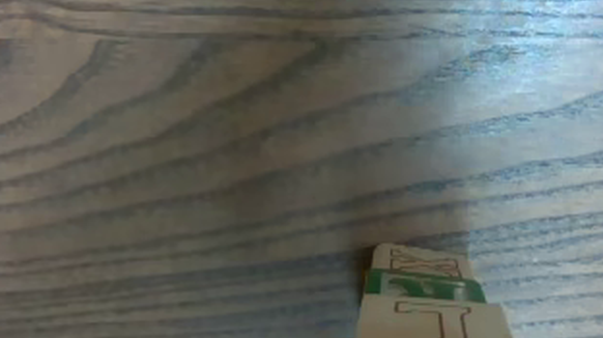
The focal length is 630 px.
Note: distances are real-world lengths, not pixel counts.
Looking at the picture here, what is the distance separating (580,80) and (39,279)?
0.182m

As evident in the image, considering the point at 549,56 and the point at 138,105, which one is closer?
the point at 549,56

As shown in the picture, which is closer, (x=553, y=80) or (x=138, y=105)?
(x=553, y=80)

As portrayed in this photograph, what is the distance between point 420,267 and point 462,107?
49mm

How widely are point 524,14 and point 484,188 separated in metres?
0.051

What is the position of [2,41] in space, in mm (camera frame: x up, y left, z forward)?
(37, 86, 201)

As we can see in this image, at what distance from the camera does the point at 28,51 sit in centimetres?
20.0

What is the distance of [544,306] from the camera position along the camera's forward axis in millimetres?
191

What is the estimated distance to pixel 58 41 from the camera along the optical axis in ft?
0.650

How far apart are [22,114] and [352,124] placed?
0.100 m

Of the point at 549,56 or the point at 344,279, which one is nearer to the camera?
the point at 549,56

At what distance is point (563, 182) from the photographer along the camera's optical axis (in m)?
0.183

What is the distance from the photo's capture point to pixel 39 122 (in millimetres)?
204

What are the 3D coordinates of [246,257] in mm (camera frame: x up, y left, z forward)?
(-29, 17, 203)

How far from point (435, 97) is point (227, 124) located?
6.3cm

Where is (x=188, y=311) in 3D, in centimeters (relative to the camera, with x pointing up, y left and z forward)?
(-4.7, 3.7, 21.0)

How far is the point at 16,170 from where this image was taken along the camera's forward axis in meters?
0.208

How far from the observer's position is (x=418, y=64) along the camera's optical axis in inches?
7.22

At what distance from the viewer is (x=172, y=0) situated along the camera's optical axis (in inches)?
7.50

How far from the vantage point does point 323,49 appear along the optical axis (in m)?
0.187

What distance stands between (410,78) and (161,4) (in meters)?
0.074
